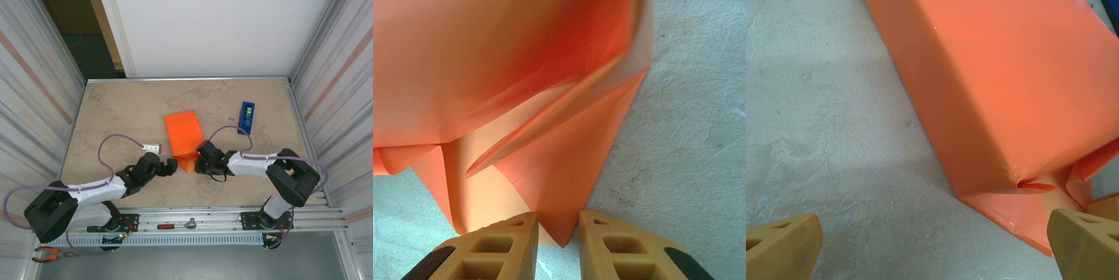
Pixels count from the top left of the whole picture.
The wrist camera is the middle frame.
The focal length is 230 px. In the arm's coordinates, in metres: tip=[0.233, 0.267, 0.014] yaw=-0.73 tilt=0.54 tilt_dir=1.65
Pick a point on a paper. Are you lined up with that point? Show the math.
Paper: at (519, 76)
Going straight down, the gripper lands at: (563, 217)
Error right in the image ≈ -0.007 m
Error up in the image ≈ 0.056 m
Image right, in the arm's axes = (cos(yaw), sin(yaw)) = (cos(-0.73), sin(-0.73)) = (0.745, -0.667)
Image up, in the arm's axes = (-sin(yaw), cos(yaw)) = (0.667, 0.745)
Move = error right × image right + error up × image up = -0.007 × (0.745, -0.667) + 0.056 × (0.667, 0.745) = (0.032, 0.046) m
Goal = tip + move = (0.233, 0.267) + (0.032, 0.046) = (0.265, 0.313) m
Length of the move = √(0.032² + 0.046²) = 0.056 m
Lined up (within 0.02 m)? 0.056 ≥ 0.02, so no
